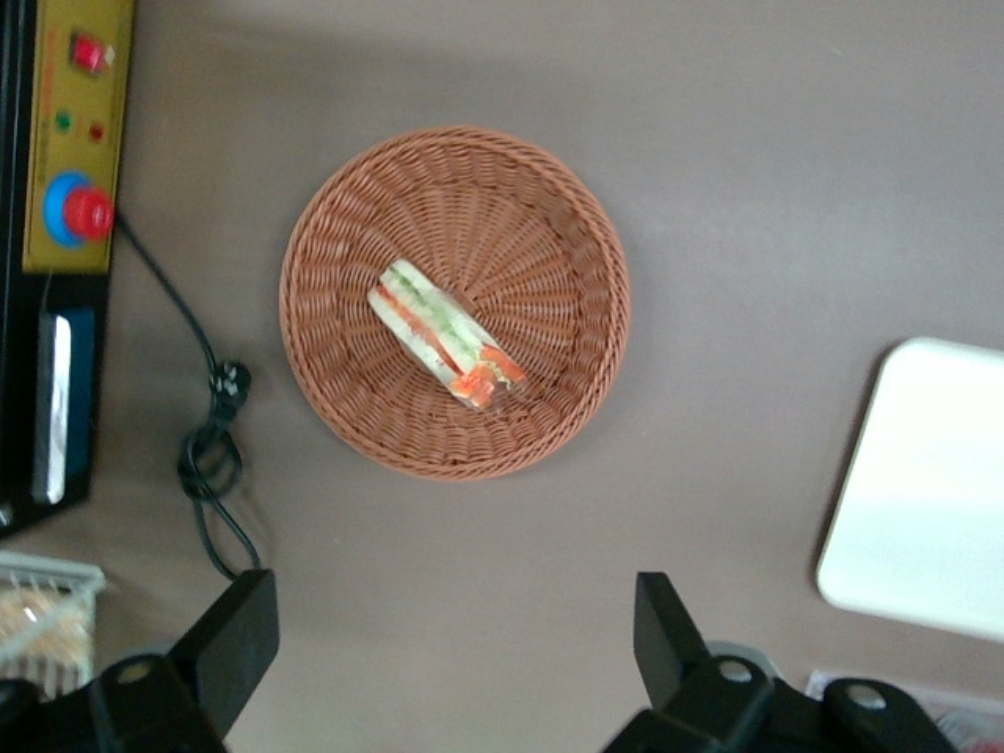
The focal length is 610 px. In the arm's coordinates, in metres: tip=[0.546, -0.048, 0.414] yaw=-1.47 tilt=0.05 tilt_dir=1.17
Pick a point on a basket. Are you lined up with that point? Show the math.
Basket: pixel (549, 411)
Where the gripper would land: (507, 384)
Gap right in the picture ~ 0.037 m
Gap up in the picture ~ -0.027 m
Picture right, in the arm's axes = (cos(yaw), sin(yaw)) = (cos(-1.47), sin(-1.47)) = (0.101, -0.995)
Picture up, in the arm's axes = (-sin(yaw), cos(yaw)) = (0.995, 0.101)
Move = gap right * picture right + gap up * picture up = 0.037 * (0.101, -0.995) + (-0.027) * (0.995, 0.101) = (-0.023, -0.040) m
New position = tip + move = (0.546, -0.048) + (-0.023, -0.040) = (0.523, -0.088) m
Distance to move = sqrt((-0.023)**2 + (-0.040)**2) = 0.046 m
Lined up (within 0.02 m)? 0.046 >= 0.02, so no
